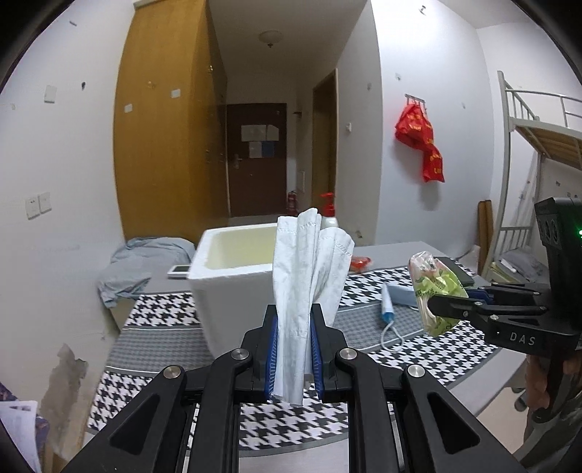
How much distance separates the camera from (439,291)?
169mm

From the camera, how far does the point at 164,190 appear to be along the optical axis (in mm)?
1259

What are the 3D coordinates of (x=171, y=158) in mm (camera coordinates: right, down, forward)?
(-773, -603, 1188)

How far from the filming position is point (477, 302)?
13.0cm

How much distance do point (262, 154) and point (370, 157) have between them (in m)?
2.579

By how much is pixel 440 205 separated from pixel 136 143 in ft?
7.766

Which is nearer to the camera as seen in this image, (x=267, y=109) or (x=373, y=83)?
(x=373, y=83)

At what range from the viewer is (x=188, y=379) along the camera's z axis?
2.68 inches

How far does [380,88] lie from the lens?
116.0 centimetres

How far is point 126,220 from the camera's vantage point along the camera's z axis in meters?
1.263

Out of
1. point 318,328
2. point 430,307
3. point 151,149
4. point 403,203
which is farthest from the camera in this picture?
point 403,203

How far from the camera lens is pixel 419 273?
183mm

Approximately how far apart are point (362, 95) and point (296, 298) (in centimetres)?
189.2

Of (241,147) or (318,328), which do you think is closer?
(318,328)

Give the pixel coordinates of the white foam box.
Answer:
[236, 262]

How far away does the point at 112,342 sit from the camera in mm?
959

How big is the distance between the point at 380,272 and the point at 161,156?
1404mm

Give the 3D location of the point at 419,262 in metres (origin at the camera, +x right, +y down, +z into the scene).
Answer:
(0.122, 0.008, 0.190)
